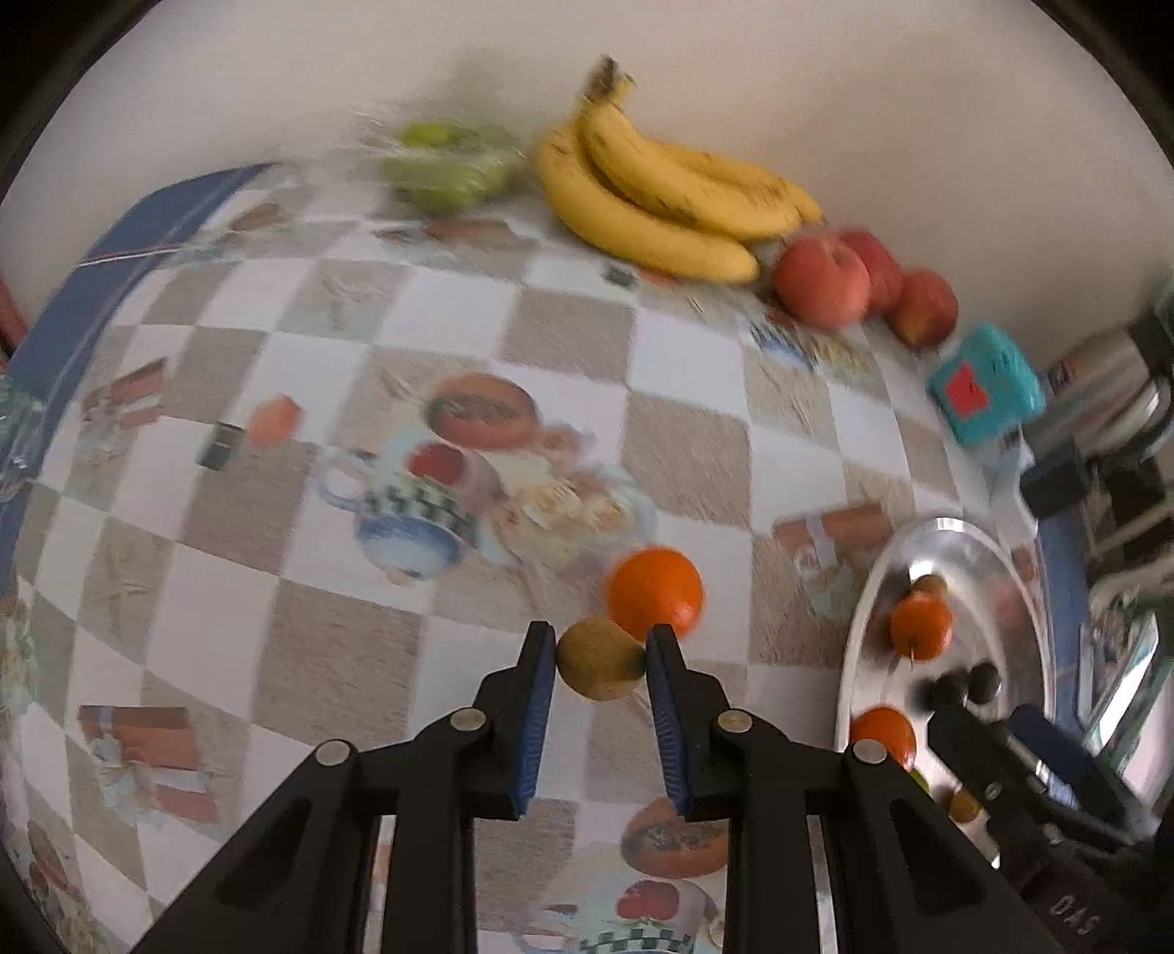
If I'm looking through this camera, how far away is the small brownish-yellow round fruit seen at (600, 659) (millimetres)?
The camera is 117 mm from the small brownish-yellow round fruit seen at (600, 659).
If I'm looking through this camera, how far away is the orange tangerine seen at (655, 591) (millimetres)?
The camera is 150 mm from the orange tangerine seen at (655, 591).
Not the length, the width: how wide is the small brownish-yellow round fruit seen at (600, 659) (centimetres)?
Roughly 2.5 cm.
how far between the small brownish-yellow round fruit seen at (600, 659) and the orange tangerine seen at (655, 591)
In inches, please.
Roughly 1.6 in in a straight line.
